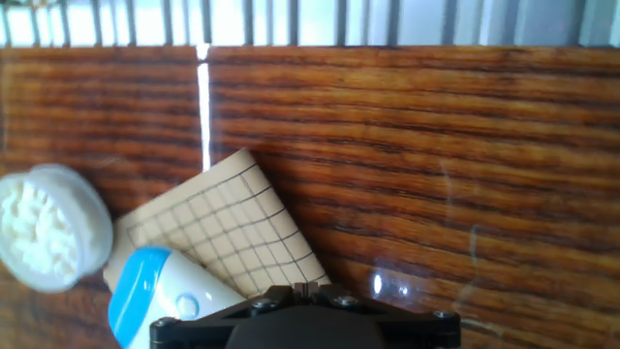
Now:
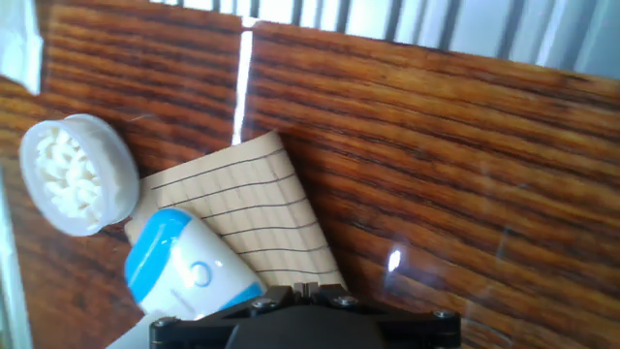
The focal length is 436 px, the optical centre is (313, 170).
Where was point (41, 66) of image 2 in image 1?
out of view
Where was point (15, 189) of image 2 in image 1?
out of view
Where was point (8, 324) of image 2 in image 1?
out of view
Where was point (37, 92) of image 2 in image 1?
out of view
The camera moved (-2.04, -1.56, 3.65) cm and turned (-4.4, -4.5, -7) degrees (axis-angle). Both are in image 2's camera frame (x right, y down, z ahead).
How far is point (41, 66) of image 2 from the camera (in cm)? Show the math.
Match in image 1: out of view, so can't triangulate
Depth by eye ≈ 46.9 cm
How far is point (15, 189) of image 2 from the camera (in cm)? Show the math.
Match in image 1: out of view, so can't triangulate
Depth by eye ≈ 56.2 cm
